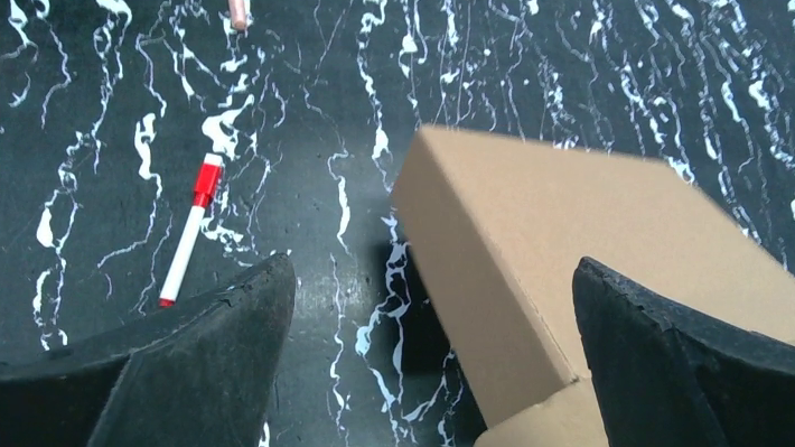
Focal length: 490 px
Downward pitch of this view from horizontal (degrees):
69
